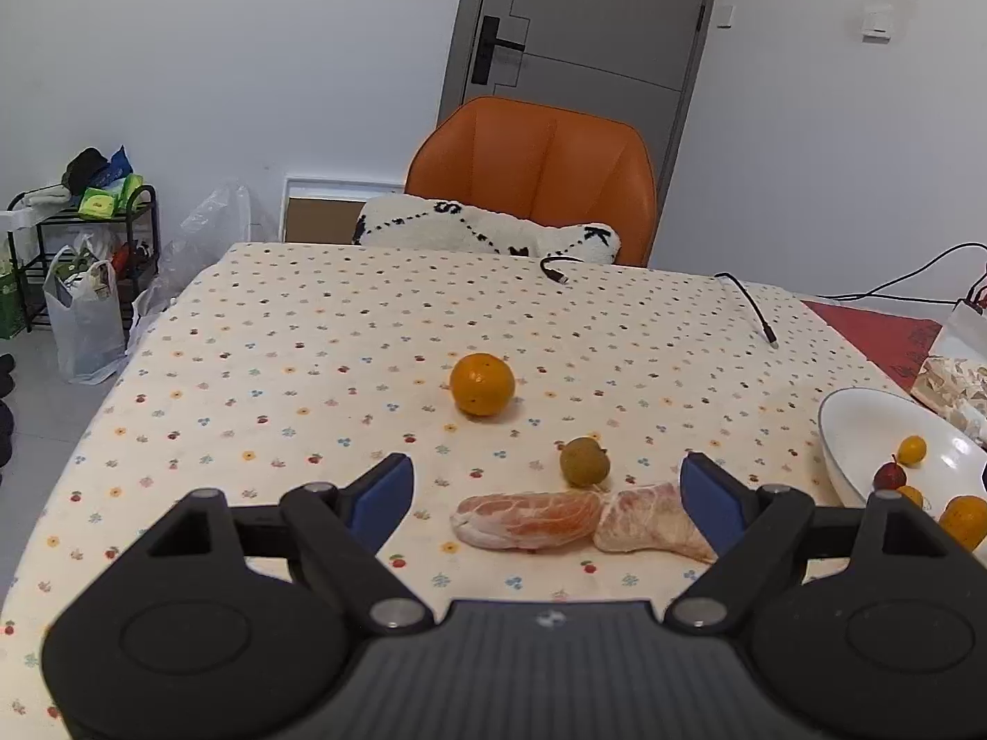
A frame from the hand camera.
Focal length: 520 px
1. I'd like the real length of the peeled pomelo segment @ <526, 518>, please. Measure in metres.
0.069 m
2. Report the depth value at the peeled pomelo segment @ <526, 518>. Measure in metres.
0.219 m
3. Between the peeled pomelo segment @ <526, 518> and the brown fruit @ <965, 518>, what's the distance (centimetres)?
28.3 cm
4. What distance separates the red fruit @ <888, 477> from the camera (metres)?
0.294 m
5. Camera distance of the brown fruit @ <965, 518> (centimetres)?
23.8 cm
